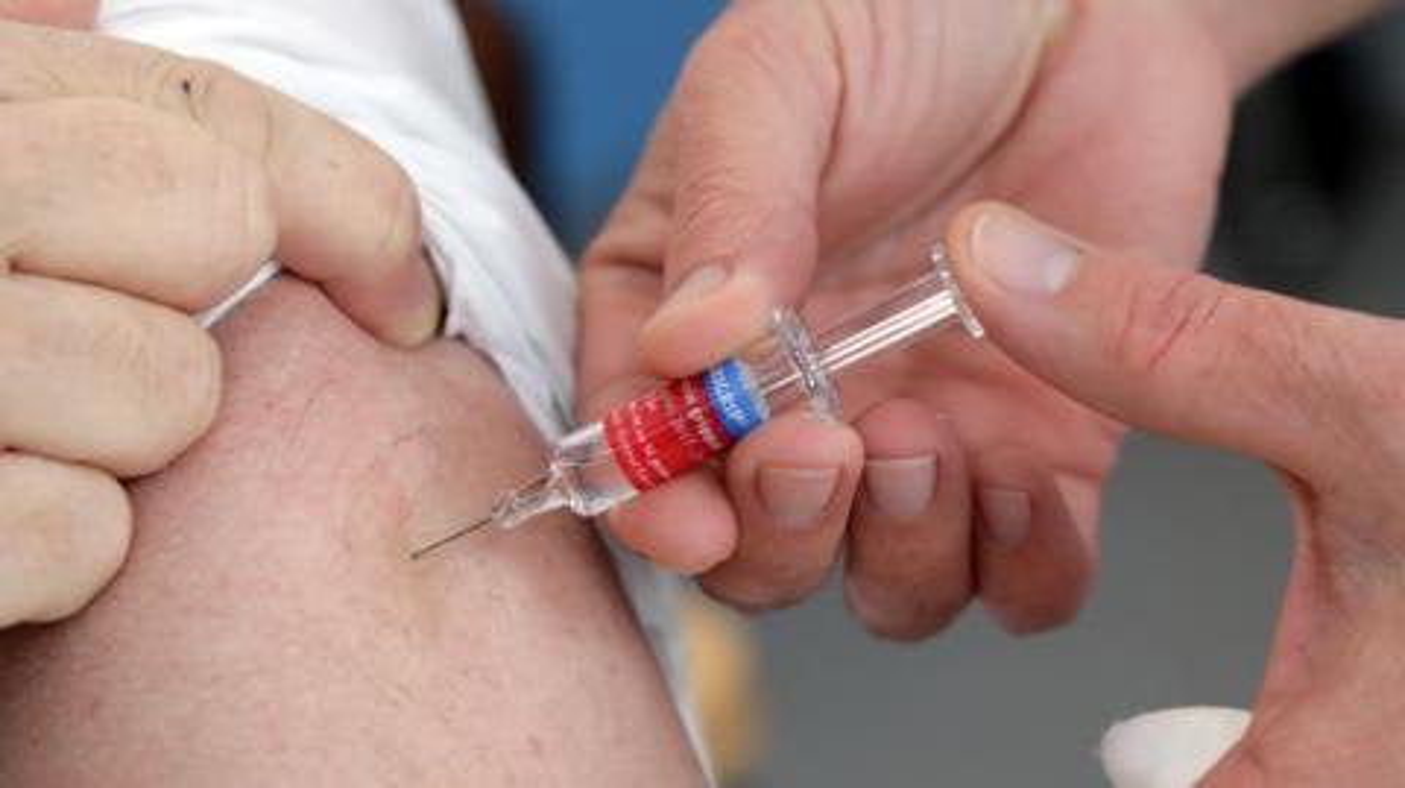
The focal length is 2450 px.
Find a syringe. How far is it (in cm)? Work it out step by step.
Pixel: (721, 402)
Opposite edges: (411, 555), (955, 285)
Size in pixels = √((955 - 411)² + (555 - 285)²) = 607 px
Physical size ≈ 10.4 cm
Depth = focal length × physical size / size in pixels = 2450 × 10.4 / 607 = 42.0 cm
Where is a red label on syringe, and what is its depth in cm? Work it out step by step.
Pixel: (683, 426)
Opposite edges: (616, 458), (750, 391)
Size in pixels = √((750 - 616)² + (458 - 391)²) = 150 px
Physical size ≈ 2.6 cm
Depth = focal length × physical size / size in pixels = 2450 × 2.6 / 150 = 42.5 cm
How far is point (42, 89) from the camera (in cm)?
38.9
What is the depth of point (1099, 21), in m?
0.527
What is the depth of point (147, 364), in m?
0.383
